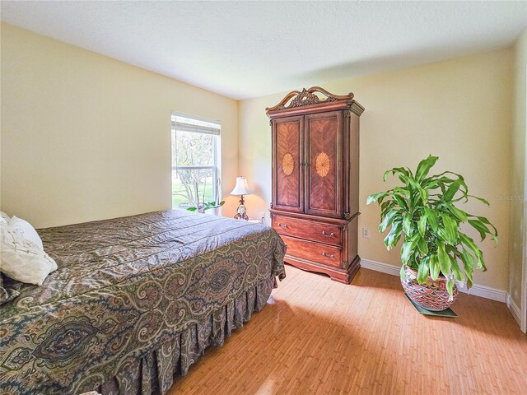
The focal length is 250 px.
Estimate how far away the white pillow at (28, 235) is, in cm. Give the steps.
Opposite edges: (9, 218), (43, 246)
Real size ≈ 25.8 cm
Size in the image = √((43 − 9)² + (246 − 218)²) = 44 px
Distance = focal length × real size / size in the image = 250 × 25.8 / 44 = 146.6 cm
